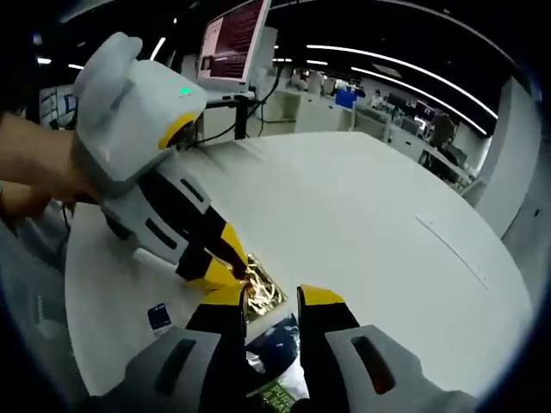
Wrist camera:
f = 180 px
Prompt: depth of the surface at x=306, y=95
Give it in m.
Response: The surface at x=306, y=95 appears at a camera distance of 2.412 m.

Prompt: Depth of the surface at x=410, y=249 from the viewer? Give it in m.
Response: Seen from the camera, the surface at x=410, y=249 lies at a depth of 0.227 m.

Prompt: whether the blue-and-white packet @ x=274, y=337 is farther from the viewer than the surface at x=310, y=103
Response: no

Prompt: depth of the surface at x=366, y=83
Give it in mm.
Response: From where the picture was taken, the surface at x=366, y=83 is about 3936 mm away.

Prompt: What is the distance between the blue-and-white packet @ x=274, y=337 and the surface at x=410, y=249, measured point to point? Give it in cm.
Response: The surface at x=410, y=249 lies at a distance from the blue-and-white packet @ x=274, y=337 of about 24.7 cm.

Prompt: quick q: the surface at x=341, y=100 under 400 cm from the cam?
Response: yes

